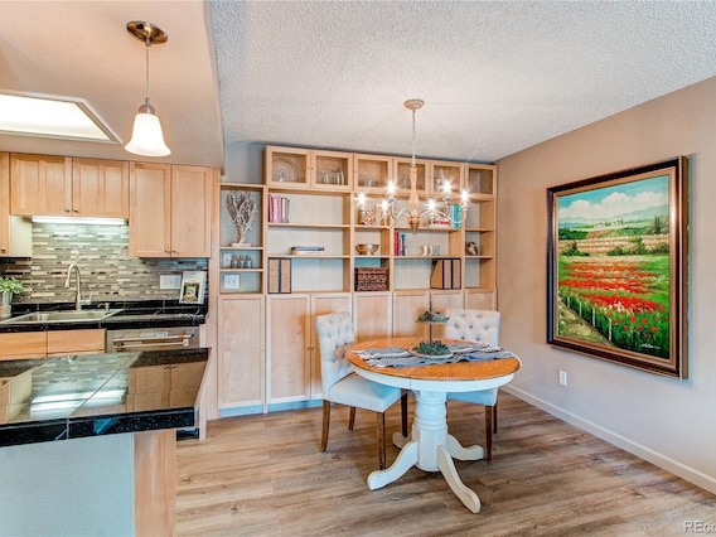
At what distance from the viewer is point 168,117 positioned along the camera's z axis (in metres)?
2.25

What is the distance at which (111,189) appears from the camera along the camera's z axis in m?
3.14

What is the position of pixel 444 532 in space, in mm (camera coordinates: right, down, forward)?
(439, 1342, 1970)

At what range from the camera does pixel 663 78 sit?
2357mm

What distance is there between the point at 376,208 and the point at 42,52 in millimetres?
2731

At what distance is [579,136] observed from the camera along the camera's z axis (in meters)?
3.23

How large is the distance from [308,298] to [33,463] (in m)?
2.57

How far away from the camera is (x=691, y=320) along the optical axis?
243cm

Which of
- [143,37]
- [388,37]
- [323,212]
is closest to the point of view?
[143,37]

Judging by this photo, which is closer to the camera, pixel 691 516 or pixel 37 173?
pixel 691 516

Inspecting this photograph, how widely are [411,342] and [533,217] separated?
5.86ft

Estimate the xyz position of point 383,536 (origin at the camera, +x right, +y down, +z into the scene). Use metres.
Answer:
(0.13, 1.34, 1.95)

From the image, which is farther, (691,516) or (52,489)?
(691,516)

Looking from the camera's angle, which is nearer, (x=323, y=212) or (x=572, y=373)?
(x=572, y=373)

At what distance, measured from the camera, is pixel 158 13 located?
1.31 metres

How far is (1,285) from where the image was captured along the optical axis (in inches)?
119

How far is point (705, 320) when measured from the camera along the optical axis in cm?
236

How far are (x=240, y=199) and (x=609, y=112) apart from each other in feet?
10.2

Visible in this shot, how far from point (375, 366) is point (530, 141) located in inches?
102

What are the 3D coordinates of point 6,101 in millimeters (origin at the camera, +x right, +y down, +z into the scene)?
(-2010, -956, 2242)

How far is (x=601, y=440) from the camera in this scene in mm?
2972

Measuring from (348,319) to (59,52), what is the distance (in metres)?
2.36

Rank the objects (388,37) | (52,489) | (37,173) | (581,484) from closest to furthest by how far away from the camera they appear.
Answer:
(52,489), (388,37), (581,484), (37,173)
